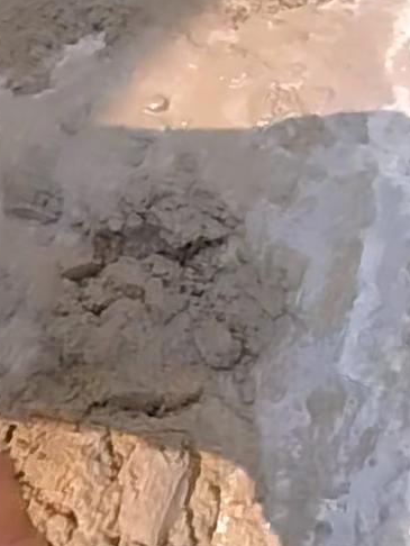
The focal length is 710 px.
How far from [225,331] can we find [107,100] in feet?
1.097

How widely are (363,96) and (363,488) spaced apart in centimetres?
45.2

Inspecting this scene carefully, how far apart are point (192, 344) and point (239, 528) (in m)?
0.169

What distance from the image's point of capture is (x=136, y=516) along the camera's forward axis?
2.206 ft

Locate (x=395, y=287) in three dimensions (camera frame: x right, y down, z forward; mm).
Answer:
(200, 15, 742)

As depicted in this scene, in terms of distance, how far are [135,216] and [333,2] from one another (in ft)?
1.396

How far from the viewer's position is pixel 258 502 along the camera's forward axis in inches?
27.49

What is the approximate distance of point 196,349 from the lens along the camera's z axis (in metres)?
0.726

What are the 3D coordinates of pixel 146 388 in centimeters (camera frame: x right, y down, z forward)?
(-5.2, 10.5, 71.2)

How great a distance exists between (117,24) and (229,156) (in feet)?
0.907

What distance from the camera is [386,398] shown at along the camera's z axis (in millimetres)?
713

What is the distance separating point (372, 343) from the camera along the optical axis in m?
0.732

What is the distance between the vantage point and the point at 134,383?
2.327ft

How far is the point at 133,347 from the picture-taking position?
27.76 inches

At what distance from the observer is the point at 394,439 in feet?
2.288

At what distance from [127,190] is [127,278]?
11.4cm

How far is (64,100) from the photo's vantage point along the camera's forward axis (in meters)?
0.883

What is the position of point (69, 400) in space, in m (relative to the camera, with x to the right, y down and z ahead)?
(-0.124, 0.115, 0.724)
